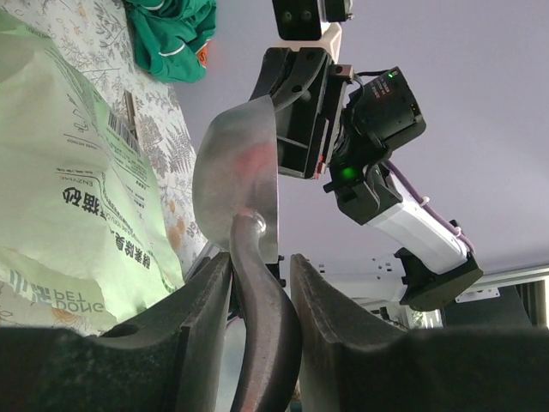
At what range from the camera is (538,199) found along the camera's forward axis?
2.613 ft

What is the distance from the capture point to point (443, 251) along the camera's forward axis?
507mm

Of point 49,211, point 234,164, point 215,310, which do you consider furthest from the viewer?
point 49,211

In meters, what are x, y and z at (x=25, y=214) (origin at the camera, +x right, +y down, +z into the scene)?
(-0.121, 0.004, 0.175)

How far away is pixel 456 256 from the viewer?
1.683 ft

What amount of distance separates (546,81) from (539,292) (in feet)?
8.87

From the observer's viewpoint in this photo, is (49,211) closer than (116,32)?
Yes

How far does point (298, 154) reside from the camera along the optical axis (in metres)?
0.29

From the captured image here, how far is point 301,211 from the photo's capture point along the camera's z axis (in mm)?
888

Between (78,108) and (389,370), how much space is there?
0.886 ft

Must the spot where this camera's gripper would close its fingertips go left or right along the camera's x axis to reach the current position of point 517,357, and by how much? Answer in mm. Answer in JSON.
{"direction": "right", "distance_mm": 27}

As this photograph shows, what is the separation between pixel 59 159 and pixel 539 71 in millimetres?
842

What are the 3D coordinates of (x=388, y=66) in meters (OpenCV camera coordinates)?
(0.229, -0.281, 0.747)

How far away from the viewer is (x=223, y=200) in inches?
6.50

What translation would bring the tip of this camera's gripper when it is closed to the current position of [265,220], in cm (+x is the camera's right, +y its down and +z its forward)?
(0.2, -1.4, 0.8)

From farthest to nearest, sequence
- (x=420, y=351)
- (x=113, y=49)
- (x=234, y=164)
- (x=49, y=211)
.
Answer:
(x=113, y=49), (x=49, y=211), (x=234, y=164), (x=420, y=351)

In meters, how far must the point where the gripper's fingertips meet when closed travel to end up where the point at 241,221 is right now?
0.02

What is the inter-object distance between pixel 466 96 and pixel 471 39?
0.349 ft

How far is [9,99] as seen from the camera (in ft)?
0.72

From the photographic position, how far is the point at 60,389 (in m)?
0.03

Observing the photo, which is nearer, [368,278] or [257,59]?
[368,278]

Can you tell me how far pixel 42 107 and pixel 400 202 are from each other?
359 mm

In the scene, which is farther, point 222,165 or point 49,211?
point 49,211

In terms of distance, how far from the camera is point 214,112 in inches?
32.47

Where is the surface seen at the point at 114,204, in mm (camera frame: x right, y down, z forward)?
(-119, -1, 271)

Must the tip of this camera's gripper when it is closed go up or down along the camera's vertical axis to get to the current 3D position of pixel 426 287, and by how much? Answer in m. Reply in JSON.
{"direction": "down", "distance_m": 0.101}

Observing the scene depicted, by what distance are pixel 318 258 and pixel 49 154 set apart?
2.504 feet
